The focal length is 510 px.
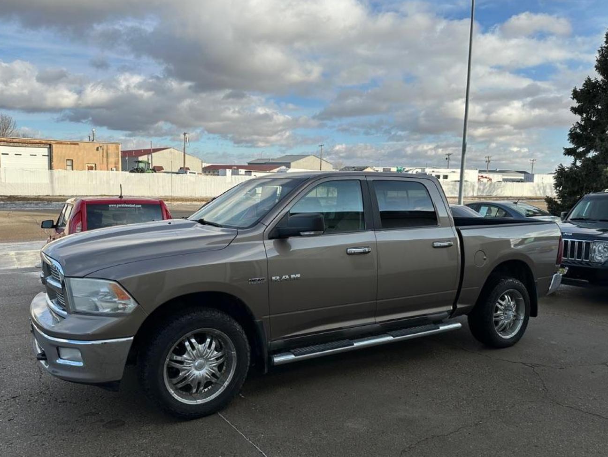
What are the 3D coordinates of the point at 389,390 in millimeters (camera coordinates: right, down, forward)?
(760, 1438, 4500)

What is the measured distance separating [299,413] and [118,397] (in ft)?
5.10

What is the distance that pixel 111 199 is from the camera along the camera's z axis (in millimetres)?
7865

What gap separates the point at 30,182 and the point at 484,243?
45.0 metres

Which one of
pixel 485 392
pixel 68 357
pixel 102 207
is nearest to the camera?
pixel 68 357

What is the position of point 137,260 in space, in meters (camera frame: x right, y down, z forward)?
(-1.21, 0.23, 3.67)

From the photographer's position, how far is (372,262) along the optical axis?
183 inches

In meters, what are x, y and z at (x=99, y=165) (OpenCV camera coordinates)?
(-25.57, -7.89, 63.38)

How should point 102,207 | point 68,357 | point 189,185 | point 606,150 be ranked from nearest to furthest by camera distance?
point 68,357
point 102,207
point 606,150
point 189,185

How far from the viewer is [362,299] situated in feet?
15.2

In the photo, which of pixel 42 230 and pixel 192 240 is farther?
pixel 42 230

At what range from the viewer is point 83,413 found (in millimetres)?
3958

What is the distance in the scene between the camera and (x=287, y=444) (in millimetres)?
3533

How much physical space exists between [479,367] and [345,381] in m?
1.46

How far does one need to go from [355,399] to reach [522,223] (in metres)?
3.11

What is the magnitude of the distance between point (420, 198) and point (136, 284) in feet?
9.83

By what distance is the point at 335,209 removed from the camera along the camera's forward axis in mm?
4665

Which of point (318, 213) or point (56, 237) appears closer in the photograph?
point (318, 213)

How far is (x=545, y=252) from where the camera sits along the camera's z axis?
6035 millimetres

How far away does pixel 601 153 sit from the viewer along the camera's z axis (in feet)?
58.6

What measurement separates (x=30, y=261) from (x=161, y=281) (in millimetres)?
9531

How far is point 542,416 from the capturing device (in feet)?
13.3

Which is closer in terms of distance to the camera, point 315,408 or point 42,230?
point 315,408
